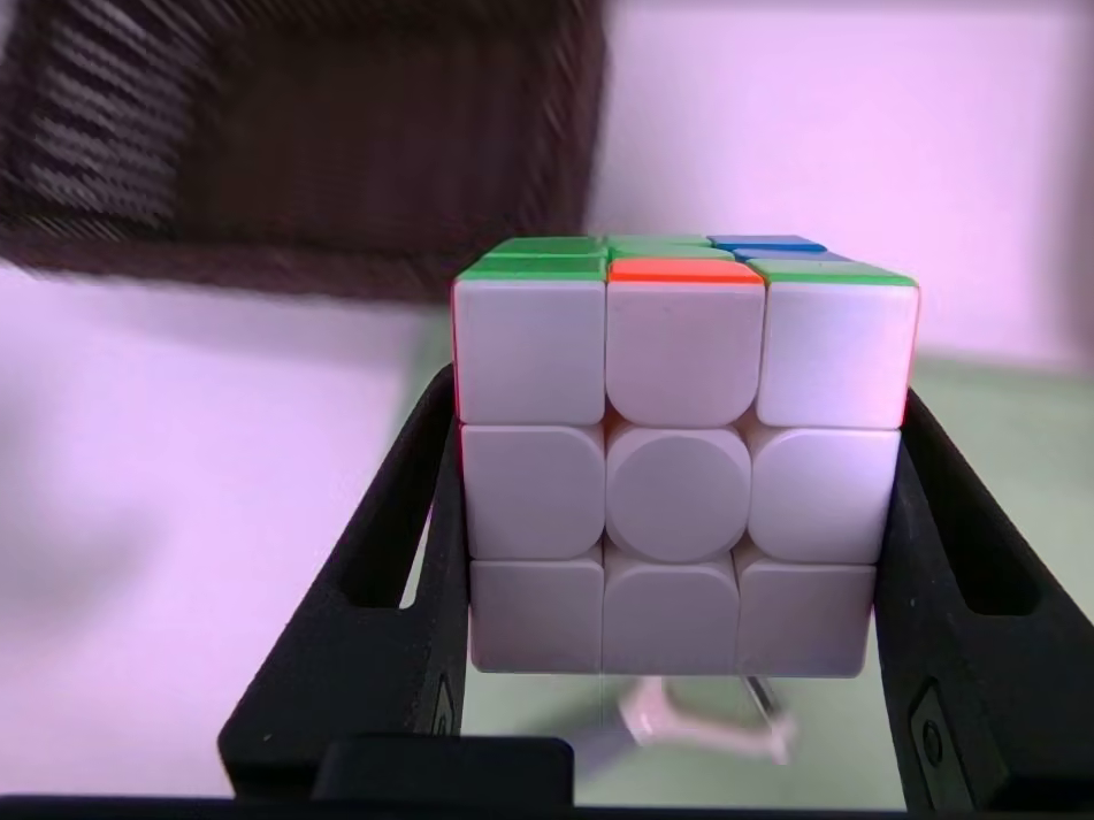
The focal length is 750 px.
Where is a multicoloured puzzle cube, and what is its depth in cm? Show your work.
Location: (679, 476)
Endpoints: (463, 456), (895, 456)
Apparent size = 895 - 463 = 432 px
True size ~ 5.9 cm
Depth = focal length * true size / apparent size = 750 * 5.9 / 432 = 10.2 cm
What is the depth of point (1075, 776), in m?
0.063
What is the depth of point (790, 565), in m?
0.108
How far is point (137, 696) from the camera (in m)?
0.380
